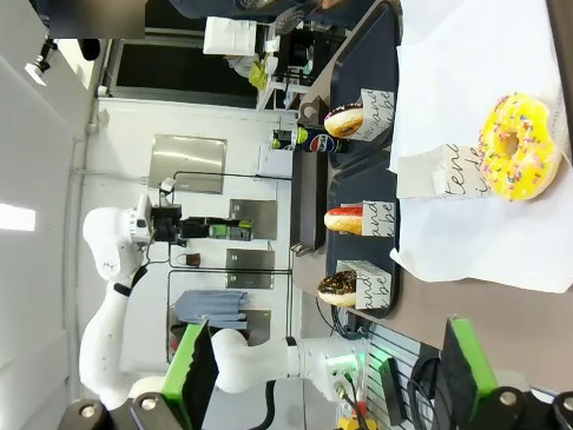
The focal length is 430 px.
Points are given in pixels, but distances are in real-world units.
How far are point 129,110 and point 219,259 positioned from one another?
1.72 metres

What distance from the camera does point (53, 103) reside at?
123.84 inches

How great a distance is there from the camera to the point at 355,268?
2.219 ft

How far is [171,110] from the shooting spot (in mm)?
3976

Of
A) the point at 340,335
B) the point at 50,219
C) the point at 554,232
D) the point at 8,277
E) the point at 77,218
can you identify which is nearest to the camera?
the point at 554,232

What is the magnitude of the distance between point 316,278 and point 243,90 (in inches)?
134.35

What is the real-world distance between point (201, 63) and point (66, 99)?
1.40m

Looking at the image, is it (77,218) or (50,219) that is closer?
(50,219)

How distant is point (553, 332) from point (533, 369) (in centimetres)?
4.4

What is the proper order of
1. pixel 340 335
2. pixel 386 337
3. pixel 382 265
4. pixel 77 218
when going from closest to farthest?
pixel 382 265
pixel 386 337
pixel 340 335
pixel 77 218

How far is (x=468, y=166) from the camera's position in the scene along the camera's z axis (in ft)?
1.28

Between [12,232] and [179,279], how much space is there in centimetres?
152.1

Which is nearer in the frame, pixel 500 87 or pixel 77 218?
pixel 500 87

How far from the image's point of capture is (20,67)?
258.6 centimetres

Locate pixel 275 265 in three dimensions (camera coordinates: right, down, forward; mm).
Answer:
(-101, 447, 3757)

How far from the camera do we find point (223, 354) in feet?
3.44

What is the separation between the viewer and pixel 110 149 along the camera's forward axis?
12.583 feet

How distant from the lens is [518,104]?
1.012ft

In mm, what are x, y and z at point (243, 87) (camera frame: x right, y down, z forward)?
(-439, -1263, 4115)

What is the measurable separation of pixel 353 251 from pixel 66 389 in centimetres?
351.8

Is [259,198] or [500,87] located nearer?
[500,87]

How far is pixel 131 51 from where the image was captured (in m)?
3.96

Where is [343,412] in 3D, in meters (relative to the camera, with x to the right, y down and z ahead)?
(0.146, 0.528, 1.048)
